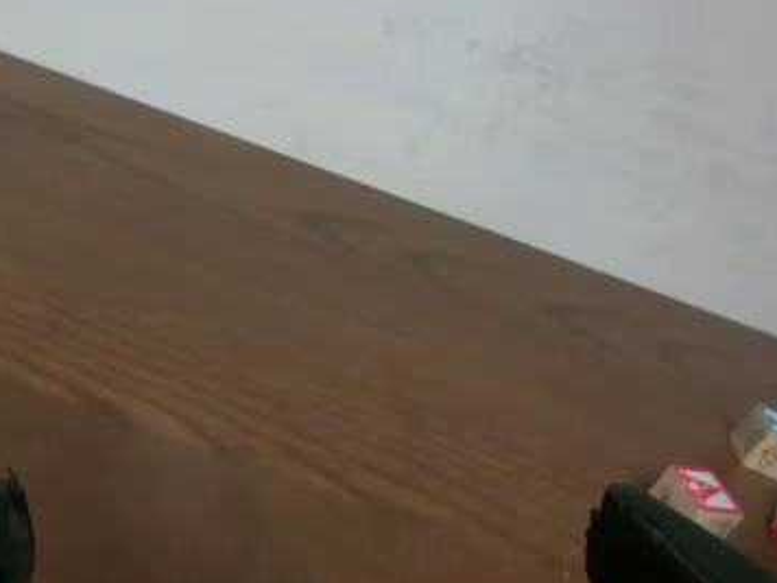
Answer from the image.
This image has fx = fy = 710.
Centering the tool tip on the small alphabet block at (692, 492) calls for a sideways translation of 19.1 cm to the right.
Right now, the cream cube at (771, 439) is 44.1 cm from the gripper tips.
The forward offset of the small alphabet block at (692, 492) from the gripper's fingertips along the tool axis is 19.8 cm.
